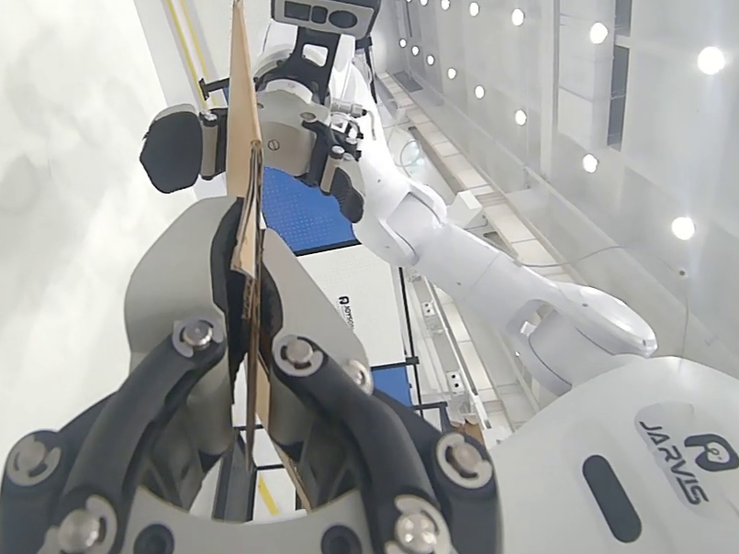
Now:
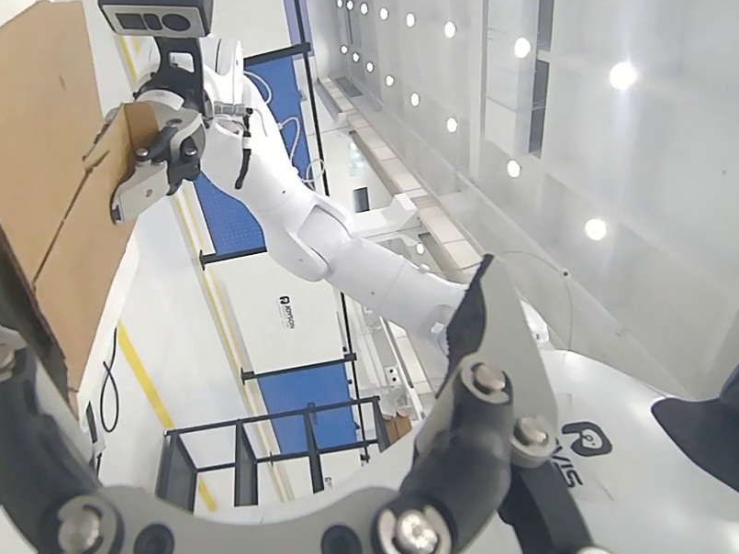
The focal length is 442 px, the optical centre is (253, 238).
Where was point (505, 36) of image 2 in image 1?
[579, 21]
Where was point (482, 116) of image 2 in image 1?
[554, 107]
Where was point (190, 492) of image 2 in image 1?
[250, 490]
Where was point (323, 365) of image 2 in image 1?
[384, 368]
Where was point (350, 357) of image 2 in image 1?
[412, 360]
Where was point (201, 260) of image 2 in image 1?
hidden
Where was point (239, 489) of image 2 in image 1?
[299, 490]
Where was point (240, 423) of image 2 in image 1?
hidden
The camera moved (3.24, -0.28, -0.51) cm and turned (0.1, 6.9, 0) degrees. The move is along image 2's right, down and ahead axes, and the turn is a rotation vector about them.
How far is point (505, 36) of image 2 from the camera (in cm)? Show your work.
Same point in image 1: (579, 21)
Lens distortion: too large to triangulate
Estimated depth ≈ 463.3 cm
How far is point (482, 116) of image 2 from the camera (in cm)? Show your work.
Same point in image 1: (554, 107)
Lens distortion: too large to triangulate
Estimated depth ≈ 524.8 cm
